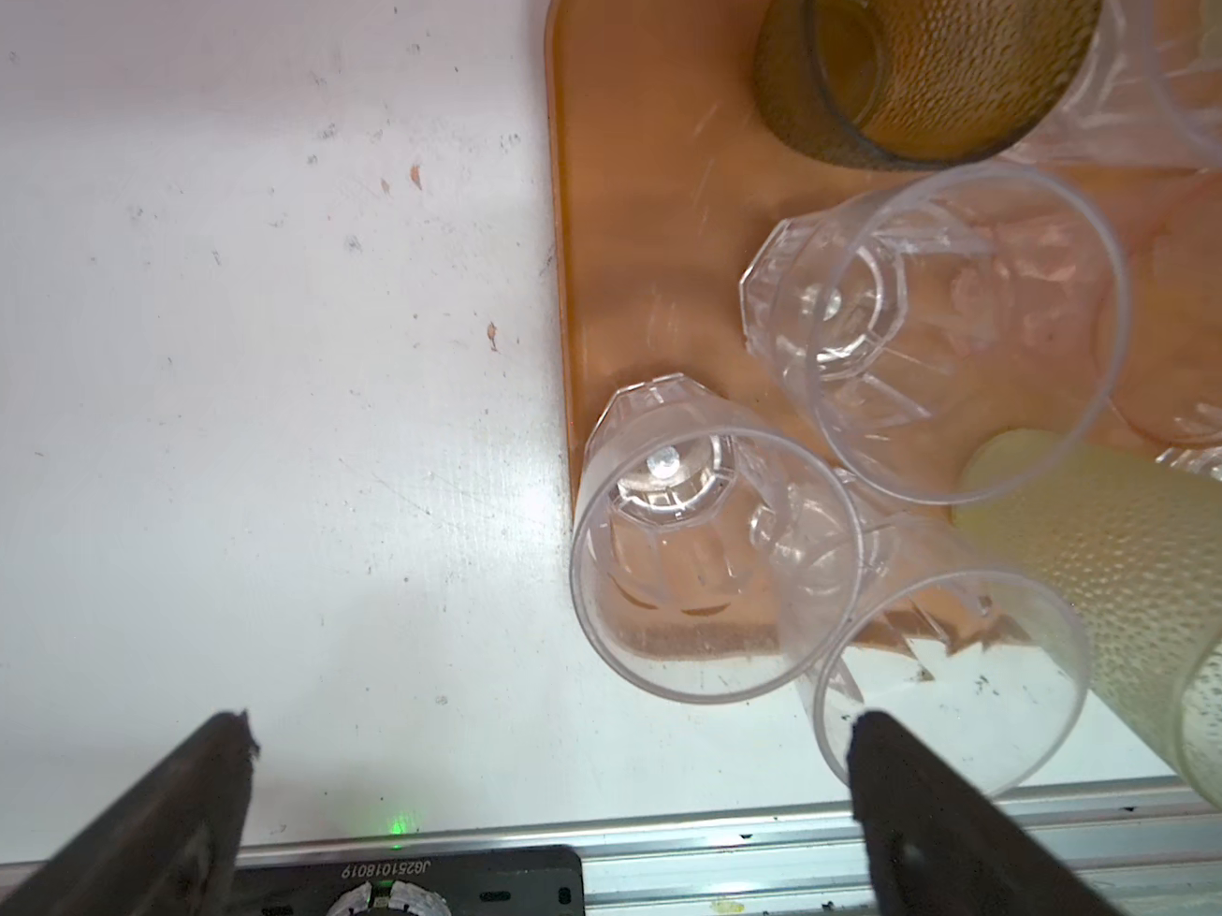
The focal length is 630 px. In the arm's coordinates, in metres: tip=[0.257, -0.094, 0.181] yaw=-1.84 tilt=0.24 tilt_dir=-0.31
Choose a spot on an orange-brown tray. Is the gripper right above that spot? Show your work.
Orange-brown tray: at (677, 179)
Going straight down, the gripper lands at: (535, 429)
Gap right in the picture: about 0.054 m
Gap up in the picture: about 0.094 m
Picture right, in the arm's axes = (cos(yaw), sin(yaw)) = (cos(-1.84), sin(-1.84)) = (-0.266, -0.964)
Picture up, in the arm's axes = (-sin(yaw), cos(yaw)) = (0.964, -0.266)
Move = gap right * picture right + gap up * picture up = 0.054 * (-0.266, -0.964) + 0.094 * (0.964, -0.266) = (0.076, -0.077) m
Target = tip + move = (0.257, -0.094) + (0.076, -0.077) = (0.333, -0.171) m
Distance to move = sqrt(0.076^2 + (-0.077)^2) = 0.108 m
Lined up (within 0.02 m)? 0.108 >= 0.02, so no
